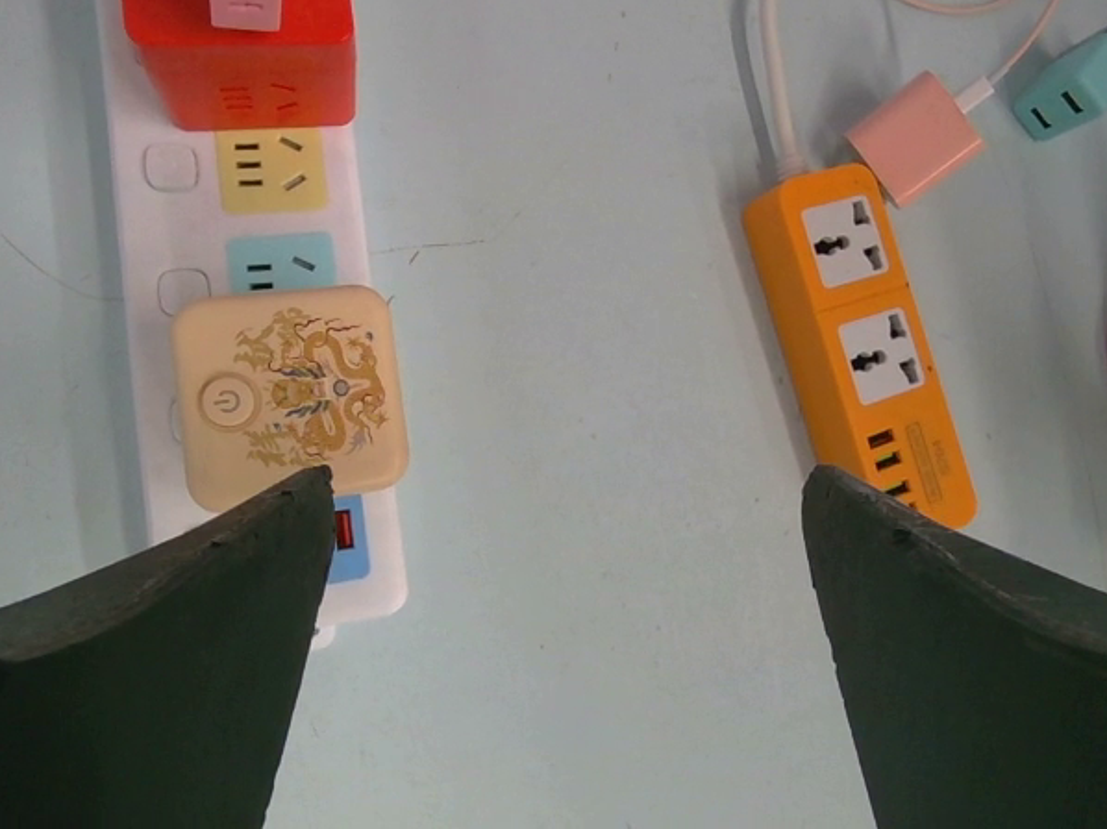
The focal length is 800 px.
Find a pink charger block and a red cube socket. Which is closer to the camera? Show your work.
Pink charger block: pixel (915, 139), depth ≈ 33.8 cm
Red cube socket: pixel (239, 78), depth ≈ 23.2 cm
Compare the depths: 23.2 < 33.8
Closer: red cube socket
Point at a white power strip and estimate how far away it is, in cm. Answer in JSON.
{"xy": [180, 228], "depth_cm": 26.0}
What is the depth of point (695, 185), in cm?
34.5
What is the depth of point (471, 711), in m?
0.30
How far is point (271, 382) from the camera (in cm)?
20.7
